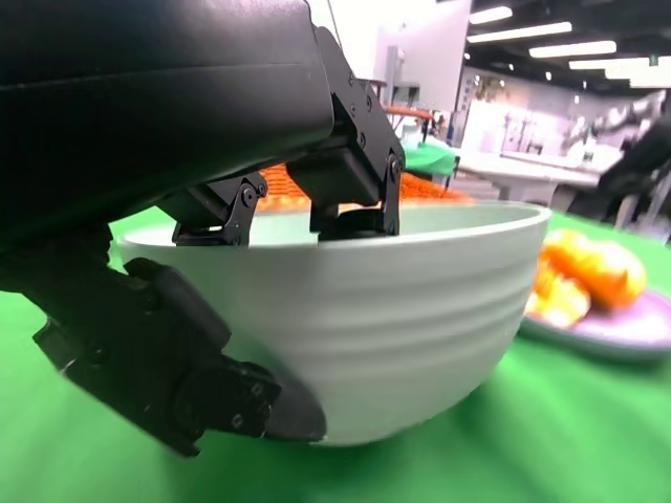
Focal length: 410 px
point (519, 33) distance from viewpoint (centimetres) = 537.3
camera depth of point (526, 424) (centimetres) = 23.5
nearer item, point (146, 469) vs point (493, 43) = point (146, 469)
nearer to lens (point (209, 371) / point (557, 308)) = point (209, 371)
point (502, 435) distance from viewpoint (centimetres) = 22.4
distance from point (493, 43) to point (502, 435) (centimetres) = 627.6
